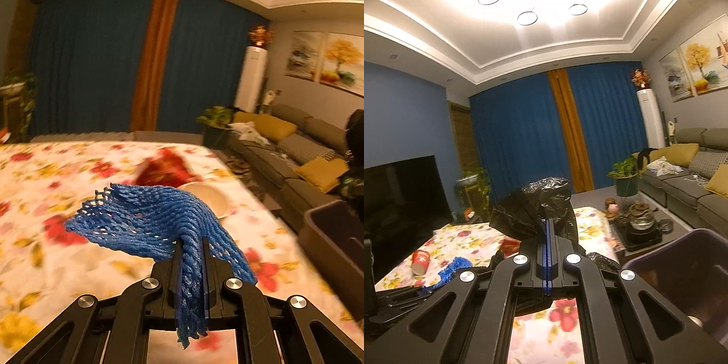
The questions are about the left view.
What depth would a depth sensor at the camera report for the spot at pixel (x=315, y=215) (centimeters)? 32.6 centimeters
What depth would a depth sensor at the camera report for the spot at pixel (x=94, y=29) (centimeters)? 208.1 centimeters
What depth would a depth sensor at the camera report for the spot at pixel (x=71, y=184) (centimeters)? 37.4 centimeters
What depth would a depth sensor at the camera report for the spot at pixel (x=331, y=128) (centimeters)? 182.9 centimeters
